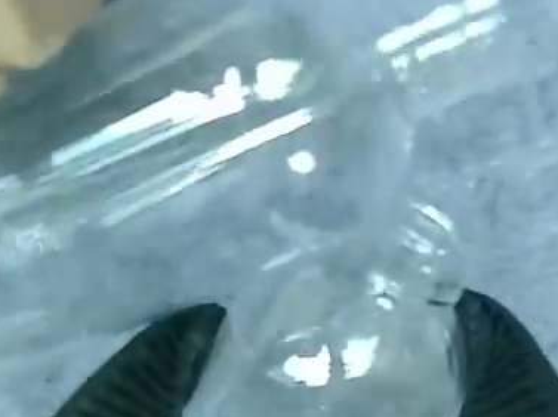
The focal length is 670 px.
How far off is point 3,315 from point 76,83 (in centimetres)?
5.5

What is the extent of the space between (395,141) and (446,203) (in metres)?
0.016

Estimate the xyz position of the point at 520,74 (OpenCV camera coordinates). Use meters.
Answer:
(0.039, -0.022, 0.106)

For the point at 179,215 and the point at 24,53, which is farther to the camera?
the point at 179,215

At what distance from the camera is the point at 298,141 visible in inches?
4.52

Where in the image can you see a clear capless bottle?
[332, 365]

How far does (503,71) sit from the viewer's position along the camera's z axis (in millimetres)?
105

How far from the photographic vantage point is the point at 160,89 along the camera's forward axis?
0.111 metres

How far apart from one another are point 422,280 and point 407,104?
0.124ft

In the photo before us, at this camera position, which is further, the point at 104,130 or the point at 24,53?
the point at 104,130

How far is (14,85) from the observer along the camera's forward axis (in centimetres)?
11.3

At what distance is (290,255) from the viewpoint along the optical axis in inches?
5.06

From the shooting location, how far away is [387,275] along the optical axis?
129 mm

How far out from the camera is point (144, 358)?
106 millimetres

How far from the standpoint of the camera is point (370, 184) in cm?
11.8

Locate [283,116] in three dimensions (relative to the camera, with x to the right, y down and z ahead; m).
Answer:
(0.001, -0.016, 0.112)

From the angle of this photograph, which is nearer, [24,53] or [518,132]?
[24,53]

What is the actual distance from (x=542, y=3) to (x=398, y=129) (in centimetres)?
3.0
